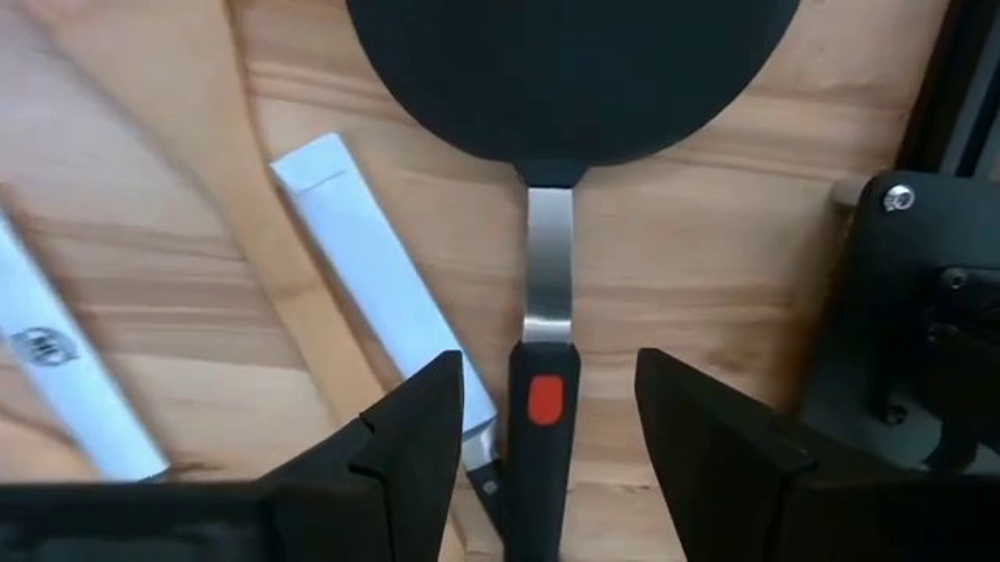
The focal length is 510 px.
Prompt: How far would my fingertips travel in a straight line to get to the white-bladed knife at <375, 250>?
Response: About 108 mm from the white-bladed knife at <375, 250>.

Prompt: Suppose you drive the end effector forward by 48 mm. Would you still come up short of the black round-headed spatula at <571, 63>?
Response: Yes

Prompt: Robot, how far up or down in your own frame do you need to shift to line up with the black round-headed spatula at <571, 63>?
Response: Shift 64 mm up to line up.

